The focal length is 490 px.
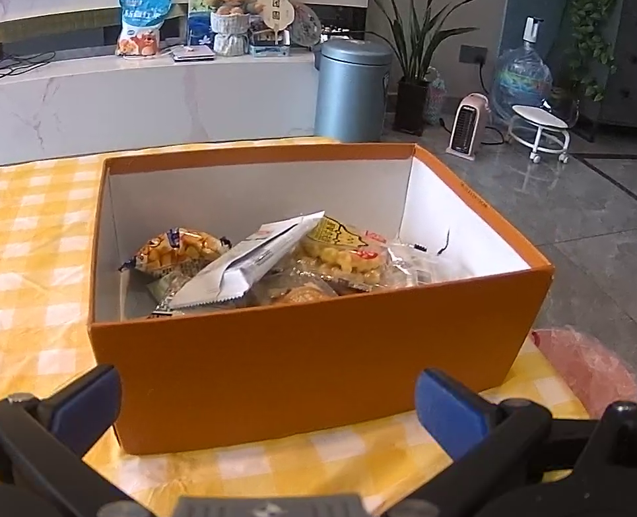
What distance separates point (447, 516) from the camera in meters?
0.06

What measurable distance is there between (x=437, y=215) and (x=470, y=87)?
2.06 meters

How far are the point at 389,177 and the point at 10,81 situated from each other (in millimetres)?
1474

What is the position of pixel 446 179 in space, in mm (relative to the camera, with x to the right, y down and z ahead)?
(112, -68, 420)

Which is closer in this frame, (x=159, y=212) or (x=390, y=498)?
(x=390, y=498)

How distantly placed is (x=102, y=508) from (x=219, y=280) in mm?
271

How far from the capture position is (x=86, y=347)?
0.35 metres

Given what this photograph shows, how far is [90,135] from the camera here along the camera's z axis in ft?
5.01

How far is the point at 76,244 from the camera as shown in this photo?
1.530ft

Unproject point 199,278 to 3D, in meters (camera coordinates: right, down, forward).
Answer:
(-0.082, 0.014, 0.333)

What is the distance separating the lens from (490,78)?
87.75 inches

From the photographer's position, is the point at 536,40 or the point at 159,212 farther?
the point at 536,40

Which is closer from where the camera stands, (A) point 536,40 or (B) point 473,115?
(B) point 473,115

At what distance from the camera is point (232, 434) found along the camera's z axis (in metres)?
0.29

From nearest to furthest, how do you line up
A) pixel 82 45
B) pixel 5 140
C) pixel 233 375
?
pixel 233 375 < pixel 5 140 < pixel 82 45

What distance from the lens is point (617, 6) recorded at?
6.115 ft

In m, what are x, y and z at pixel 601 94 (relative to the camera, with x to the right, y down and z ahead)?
(1.428, -0.805, 2.092)

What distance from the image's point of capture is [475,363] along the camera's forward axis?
0.33 metres

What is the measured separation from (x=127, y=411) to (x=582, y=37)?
2.59 meters

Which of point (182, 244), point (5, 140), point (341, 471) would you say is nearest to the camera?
point (341, 471)

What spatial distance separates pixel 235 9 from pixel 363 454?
164.7 cm

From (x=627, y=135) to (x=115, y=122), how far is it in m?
2.73

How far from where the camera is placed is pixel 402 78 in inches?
74.93
